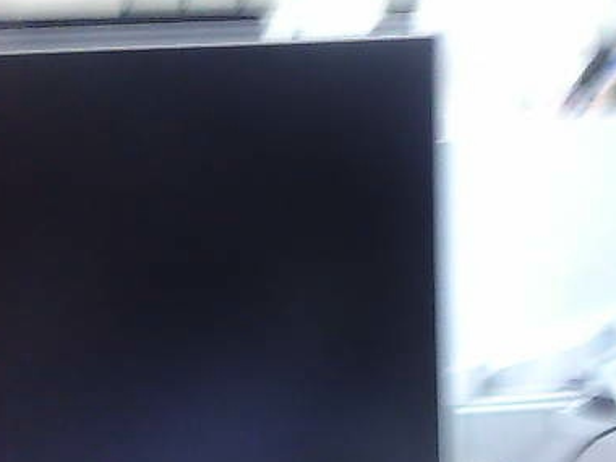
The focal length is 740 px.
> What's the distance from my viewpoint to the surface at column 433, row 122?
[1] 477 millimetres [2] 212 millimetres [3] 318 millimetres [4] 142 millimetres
1
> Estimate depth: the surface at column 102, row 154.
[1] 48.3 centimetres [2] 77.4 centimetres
1
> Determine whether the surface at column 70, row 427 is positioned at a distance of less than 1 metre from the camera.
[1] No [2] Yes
2
